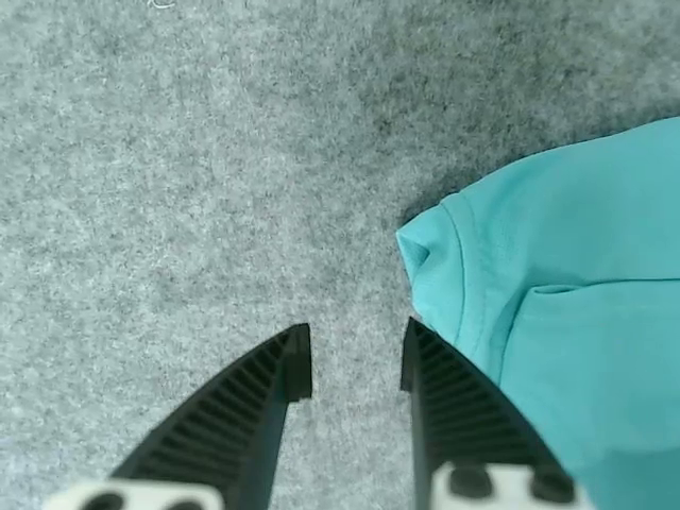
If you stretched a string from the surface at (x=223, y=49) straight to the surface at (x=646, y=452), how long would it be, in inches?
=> roughly 9.7 inches
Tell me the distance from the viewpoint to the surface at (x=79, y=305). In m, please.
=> Approximately 0.213 metres.
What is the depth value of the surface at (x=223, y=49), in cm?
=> The surface at (x=223, y=49) sits about 18.7 centimetres away.
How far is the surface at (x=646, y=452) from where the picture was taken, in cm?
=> Estimated at 21.0 centimetres.
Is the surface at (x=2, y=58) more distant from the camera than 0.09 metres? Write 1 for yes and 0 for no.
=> 1
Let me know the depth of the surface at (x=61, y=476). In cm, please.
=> The surface at (x=61, y=476) sits about 23.4 centimetres away.
